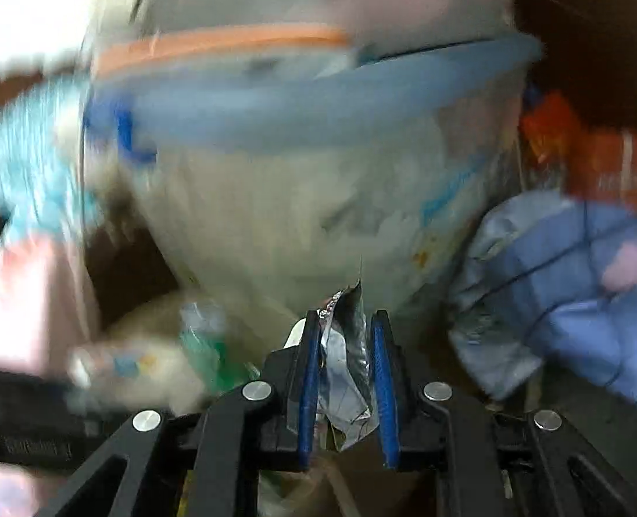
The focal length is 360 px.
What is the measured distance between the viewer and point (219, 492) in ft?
0.168

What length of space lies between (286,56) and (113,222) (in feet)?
1.718

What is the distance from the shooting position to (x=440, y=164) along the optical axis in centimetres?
27.5

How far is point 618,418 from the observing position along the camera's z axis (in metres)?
0.288

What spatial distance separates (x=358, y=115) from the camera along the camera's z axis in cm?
16.0

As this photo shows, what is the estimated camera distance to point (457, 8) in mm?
293

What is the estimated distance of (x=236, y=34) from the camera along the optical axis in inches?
7.43

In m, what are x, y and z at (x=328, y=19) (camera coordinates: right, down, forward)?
(0.004, -0.161, 0.204)

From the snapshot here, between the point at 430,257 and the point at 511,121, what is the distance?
29.3 centimetres

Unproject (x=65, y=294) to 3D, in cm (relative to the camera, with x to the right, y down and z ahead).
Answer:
(-33.0, 5.1, 38.1)

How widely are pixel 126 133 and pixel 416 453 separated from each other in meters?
0.255

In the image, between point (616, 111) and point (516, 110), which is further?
point (616, 111)

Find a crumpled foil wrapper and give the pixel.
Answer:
(343,359)

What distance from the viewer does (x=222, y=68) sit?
7.73 inches

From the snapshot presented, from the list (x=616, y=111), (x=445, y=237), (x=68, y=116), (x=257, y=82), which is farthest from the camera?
(x=616, y=111)

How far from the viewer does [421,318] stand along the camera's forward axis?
42.2 cm

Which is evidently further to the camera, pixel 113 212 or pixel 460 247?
pixel 113 212

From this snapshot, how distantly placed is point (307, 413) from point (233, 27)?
300 mm
